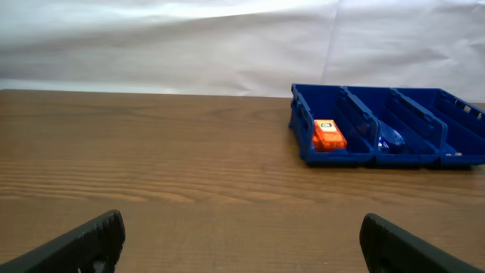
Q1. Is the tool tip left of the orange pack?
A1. yes

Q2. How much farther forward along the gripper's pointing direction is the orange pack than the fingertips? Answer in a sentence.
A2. In the gripper's forward direction, the gap from the tips to the orange pack measures 27.3 cm.

